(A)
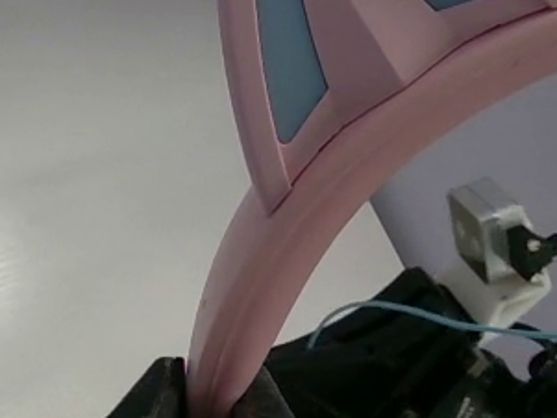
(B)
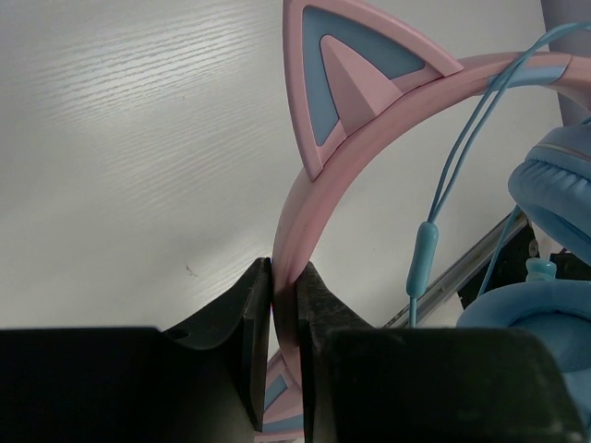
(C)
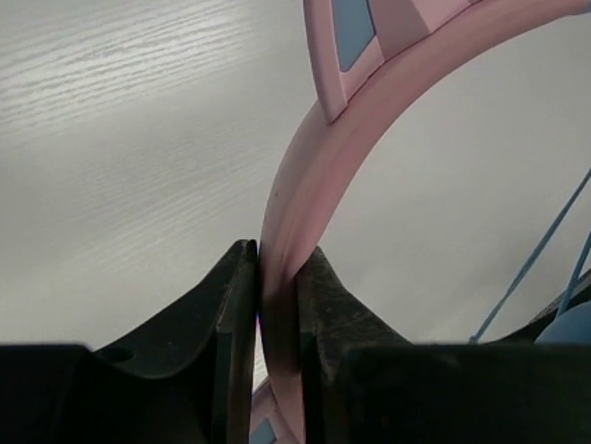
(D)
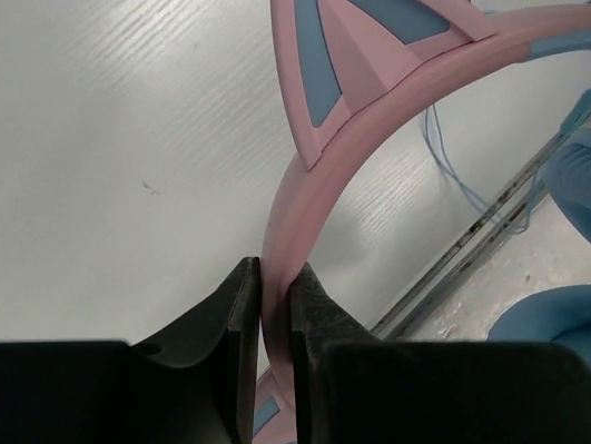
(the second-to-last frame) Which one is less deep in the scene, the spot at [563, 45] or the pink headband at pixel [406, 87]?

pink headband at pixel [406, 87]

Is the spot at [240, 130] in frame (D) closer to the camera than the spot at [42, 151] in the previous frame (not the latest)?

Yes.

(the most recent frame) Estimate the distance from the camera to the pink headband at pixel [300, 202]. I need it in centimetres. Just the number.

11.4

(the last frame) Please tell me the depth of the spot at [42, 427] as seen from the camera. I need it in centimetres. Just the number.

3.0

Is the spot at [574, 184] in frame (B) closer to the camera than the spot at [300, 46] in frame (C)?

Yes.

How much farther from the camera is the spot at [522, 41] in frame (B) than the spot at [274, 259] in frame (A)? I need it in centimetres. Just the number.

43.2

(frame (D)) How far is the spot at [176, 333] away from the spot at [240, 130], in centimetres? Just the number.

23.1

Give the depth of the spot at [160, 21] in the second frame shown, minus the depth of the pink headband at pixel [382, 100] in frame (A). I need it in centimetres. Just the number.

18.0

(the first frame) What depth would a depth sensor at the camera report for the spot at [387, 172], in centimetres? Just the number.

11.3

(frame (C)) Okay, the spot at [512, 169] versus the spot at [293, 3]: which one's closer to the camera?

spot at [293, 3]

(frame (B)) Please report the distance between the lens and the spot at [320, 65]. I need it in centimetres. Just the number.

9.8

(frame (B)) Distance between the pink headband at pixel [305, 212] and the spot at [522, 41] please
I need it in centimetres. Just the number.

61.7

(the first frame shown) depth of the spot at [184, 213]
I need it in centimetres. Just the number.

70.7

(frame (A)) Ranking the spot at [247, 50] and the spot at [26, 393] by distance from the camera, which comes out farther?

spot at [26, 393]

